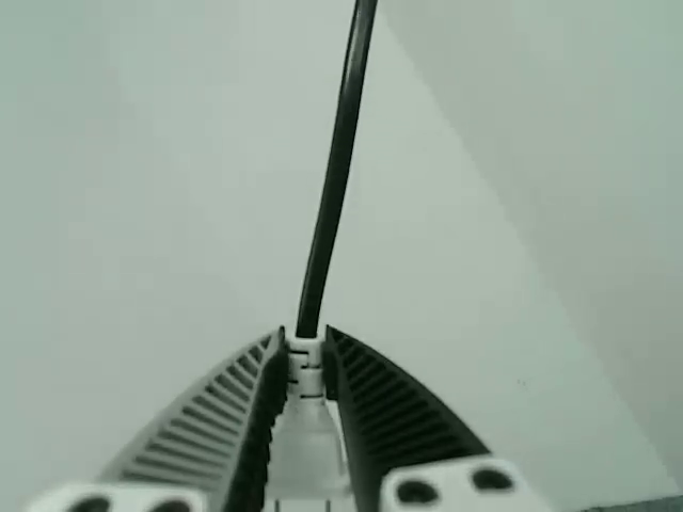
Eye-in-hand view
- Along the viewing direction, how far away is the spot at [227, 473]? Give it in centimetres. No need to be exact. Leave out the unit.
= 8
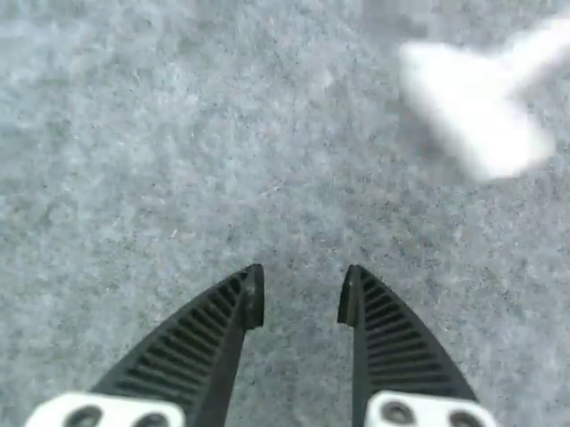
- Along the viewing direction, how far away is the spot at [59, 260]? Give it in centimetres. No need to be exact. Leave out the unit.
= 12
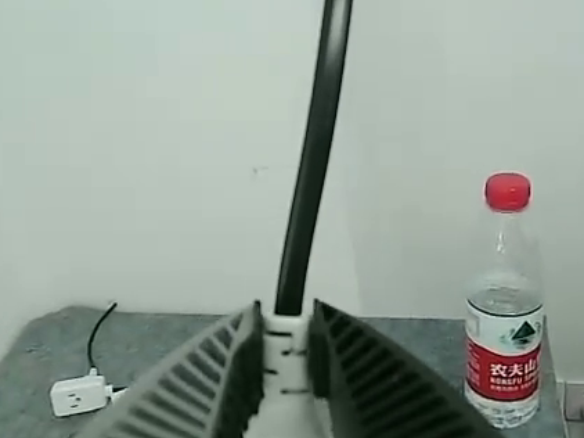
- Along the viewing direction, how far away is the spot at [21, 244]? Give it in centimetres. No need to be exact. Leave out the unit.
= 71
